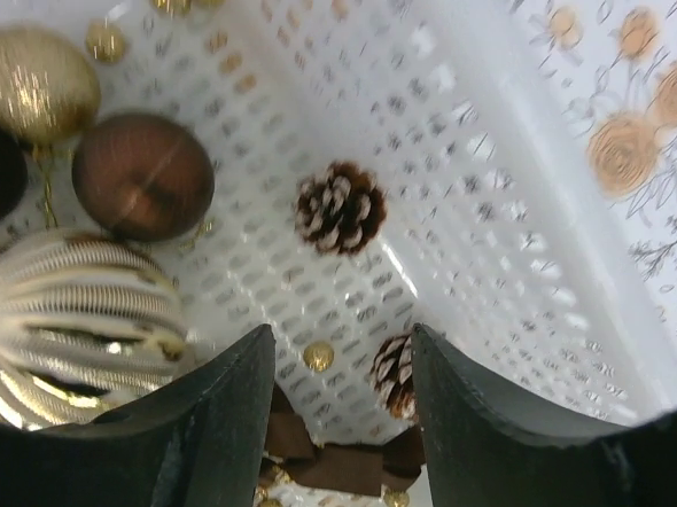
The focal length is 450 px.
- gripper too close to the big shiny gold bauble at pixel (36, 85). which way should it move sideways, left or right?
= right
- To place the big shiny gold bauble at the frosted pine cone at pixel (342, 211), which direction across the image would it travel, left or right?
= right
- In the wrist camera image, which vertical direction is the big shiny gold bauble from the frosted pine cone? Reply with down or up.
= up
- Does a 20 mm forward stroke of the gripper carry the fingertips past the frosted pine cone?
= No.
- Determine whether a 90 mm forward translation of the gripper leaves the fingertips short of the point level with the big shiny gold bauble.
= No.
